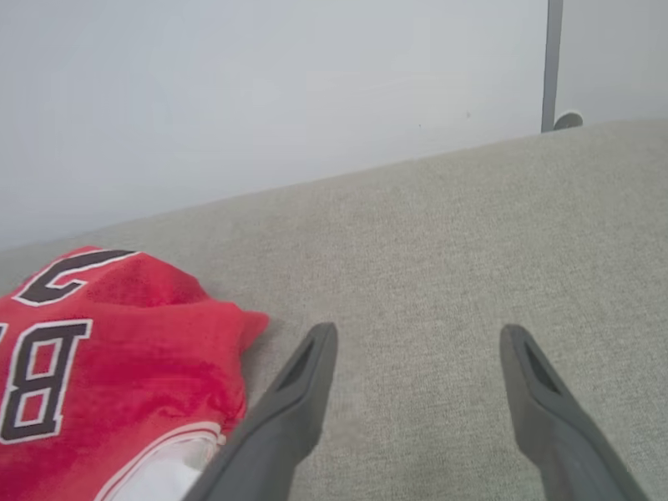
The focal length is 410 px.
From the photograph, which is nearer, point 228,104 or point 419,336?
point 419,336

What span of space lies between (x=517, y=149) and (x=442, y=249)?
0.150m

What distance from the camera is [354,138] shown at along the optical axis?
1.821 ft

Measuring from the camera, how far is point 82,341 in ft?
0.739

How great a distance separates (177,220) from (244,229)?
0.090 metres

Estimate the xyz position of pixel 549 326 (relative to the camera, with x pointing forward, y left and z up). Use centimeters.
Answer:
(21.7, -12.1, -4.3)

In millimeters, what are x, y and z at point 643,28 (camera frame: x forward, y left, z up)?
(498, -413, 302)

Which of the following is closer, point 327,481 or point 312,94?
point 327,481

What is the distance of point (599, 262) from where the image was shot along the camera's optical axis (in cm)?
23.8

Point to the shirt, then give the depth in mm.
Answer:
[47,381], 226 mm

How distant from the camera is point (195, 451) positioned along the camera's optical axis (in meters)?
0.201

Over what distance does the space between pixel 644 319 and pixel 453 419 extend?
0.120 meters

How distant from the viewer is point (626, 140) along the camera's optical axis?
329 mm

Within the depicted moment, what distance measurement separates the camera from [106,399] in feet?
0.765

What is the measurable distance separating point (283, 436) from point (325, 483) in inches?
5.54

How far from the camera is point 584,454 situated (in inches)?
2.61

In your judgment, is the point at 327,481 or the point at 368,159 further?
the point at 368,159

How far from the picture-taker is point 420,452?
193 mm
